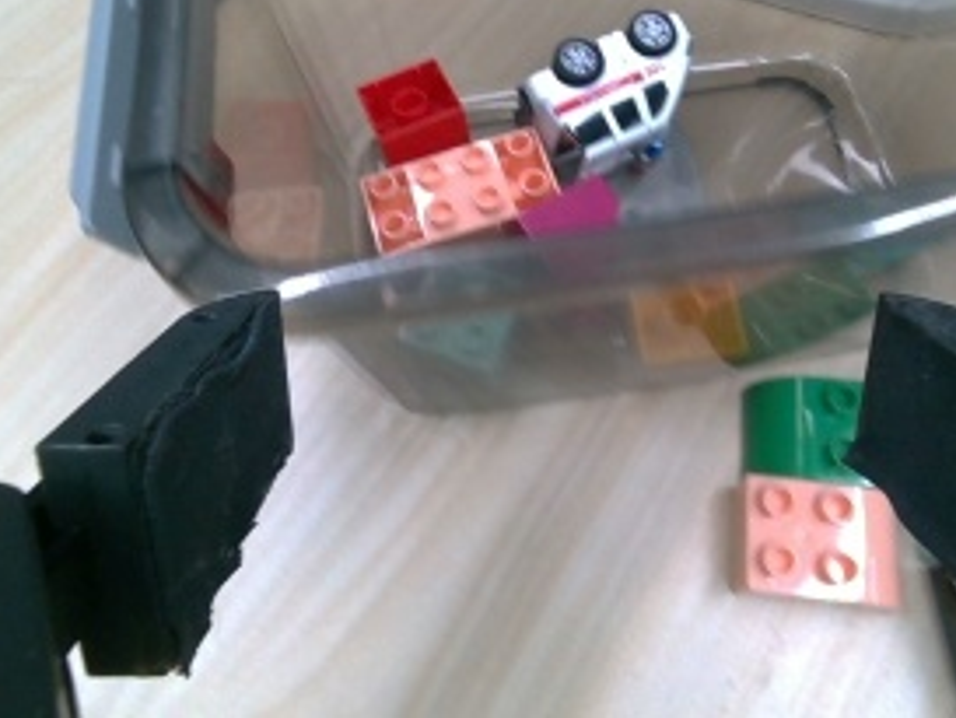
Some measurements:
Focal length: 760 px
Find the distance between the green brick at x=800, y=411 and the camera. Use m. Answer in JSON.
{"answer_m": 0.227}
Compare the depth of the salmon square brick at x=814, y=541 and the toy car at x=611, y=85. Which is farther? Answer in JSON.
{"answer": "toy car"}
How wide is the red brick at x=414, y=106 from the gripper's point of view, in m? Answer in JSON.
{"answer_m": 0.032}
